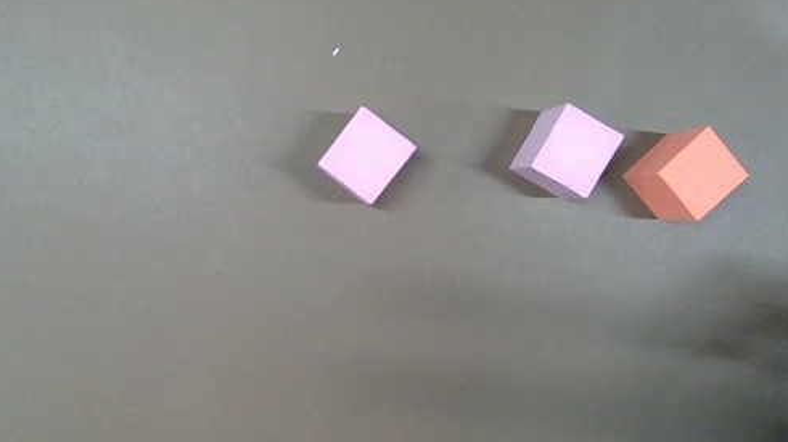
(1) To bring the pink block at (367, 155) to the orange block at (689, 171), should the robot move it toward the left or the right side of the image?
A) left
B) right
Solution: B) right
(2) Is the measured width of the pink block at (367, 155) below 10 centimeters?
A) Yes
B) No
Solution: A) Yes
